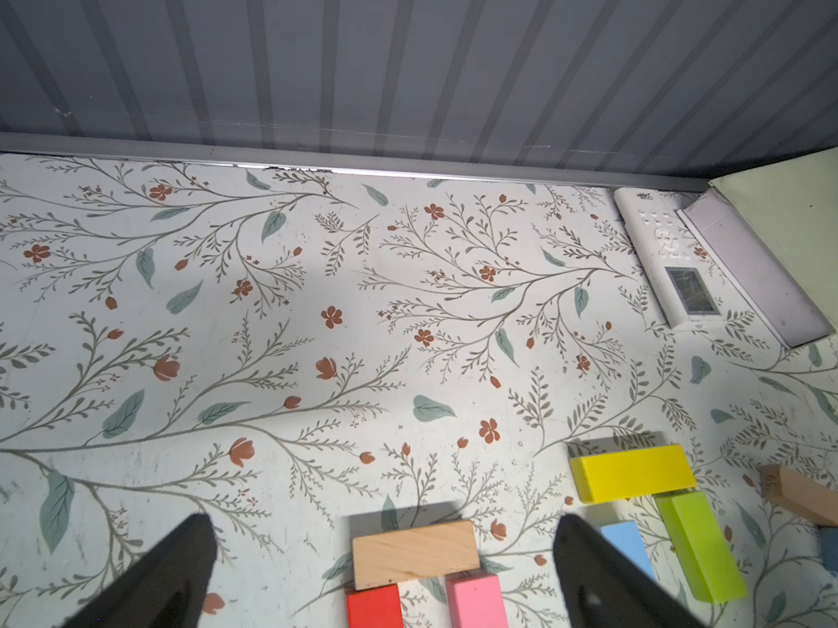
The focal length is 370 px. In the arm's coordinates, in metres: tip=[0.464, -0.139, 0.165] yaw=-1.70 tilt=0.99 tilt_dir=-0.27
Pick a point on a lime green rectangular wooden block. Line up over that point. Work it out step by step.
Lime green rectangular wooden block: at (703, 550)
Going straight down, the gripper lands at: (334, 537)
Offset right in the image: about 0.248 m
Offset up in the image: about -0.008 m
Image right, in the arm's axes = (cos(yaw), sin(yaw)) = (cos(-1.70), sin(-1.70)) = (-0.129, -0.992)
Image up, in the arm's axes = (-sin(yaw), cos(yaw)) = (0.992, -0.129)
Move = offset right * image right + offset up * image up = 0.248 * (-0.129, -0.992) + (-0.008) * (0.992, -0.129) = (-0.040, -0.245) m
New position = tip + move = (0.464, -0.139) + (-0.040, -0.245) = (0.424, -0.384) m
Distance to move = sqrt((-0.040)^2 + (-0.245)^2) = 0.248 m
Lined up to begin with (within 0.02 m)? 0.248 >= 0.02, so no
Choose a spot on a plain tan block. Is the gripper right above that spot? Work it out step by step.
Plain tan block: at (424, 552)
Going straight down, the gripper lands at: (334, 537)
Offset right in the image: about 0.052 m
Offset up in the image: about -0.007 m
Image right, in the arm's axes = (cos(yaw), sin(yaw)) = (cos(-1.70), sin(-1.70)) = (-0.129, -0.992)
Image up, in the arm's axes = (-sin(yaw), cos(yaw)) = (0.992, -0.129)
Move = offset right * image right + offset up * image up = 0.052 * (-0.129, -0.992) + (-0.007) * (0.992, -0.129) = (-0.014, -0.051) m
New position = tip + move = (0.464, -0.139) + (-0.014, -0.051) = (0.450, -0.190) m
Distance to move = sqrt((-0.014)^2 + (-0.051)^2) = 0.053 m
Lined up (within 0.02 m)? 0.053 >= 0.02, so no
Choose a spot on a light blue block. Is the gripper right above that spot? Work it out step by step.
Light blue block: at (630, 540)
Going straight down, the gripper lands at: (334, 537)
Offset right in the image: about 0.193 m
Offset up in the image: about -0.003 m
Image right, in the arm's axes = (cos(yaw), sin(yaw)) = (cos(-1.70), sin(-1.70)) = (-0.129, -0.992)
Image up, in the arm's axes = (-sin(yaw), cos(yaw)) = (0.992, -0.129)
Move = offset right * image right + offset up * image up = 0.193 * (-0.129, -0.992) + (-0.003) * (0.992, -0.129) = (-0.028, -0.191) m
New position = tip + move = (0.464, -0.139) + (-0.028, -0.191) = (0.436, -0.330) m
Distance to move = sqrt((-0.028)^2 + (-0.191)^2) = 0.193 m
Lined up (within 0.02 m)? 0.193 >= 0.02, so no
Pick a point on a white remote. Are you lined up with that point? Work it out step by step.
White remote: at (673, 265)
Going straight down, the gripper lands at: (334, 537)
Offset right in the image: about 0.315 m
Offset up in the image: about 0.216 m
Image right, in the arm's axes = (cos(yaw), sin(yaw)) = (cos(-1.70), sin(-1.70)) = (-0.129, -0.992)
Image up, in the arm's axes = (-sin(yaw), cos(yaw)) = (0.992, -0.129)
Move = offset right * image right + offset up * image up = 0.315 * (-0.129, -0.992) + 0.216 * (0.992, -0.129) = (0.174, -0.340) m
New position = tip + move = (0.464, -0.139) + (0.174, -0.340) = (0.638, -0.479) m
Distance to move = sqrt(0.174^2 + (-0.340)^2) = 0.382 m
Lined up (within 0.02 m)? 0.382 >= 0.02, so no
